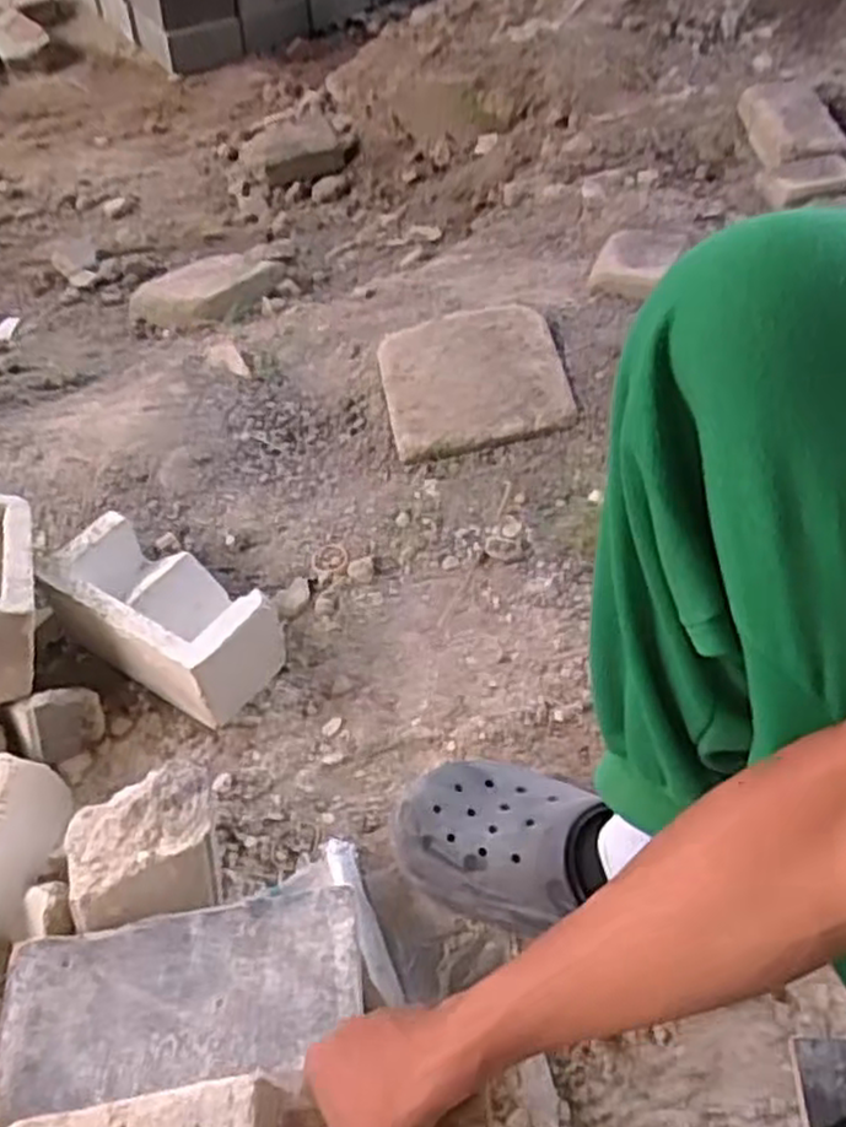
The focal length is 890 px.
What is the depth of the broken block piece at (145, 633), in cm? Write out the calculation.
Edge pixels: (57, 549), (269, 687)
Physical size ~ 23.4 cm
Size in the image = sqrt((269 - 57)**2 + (687 - 549)**2) = 253 px
Distance = focal length * physical size / size in the image = 890 * 23.4 / 253 = 82.3 cm
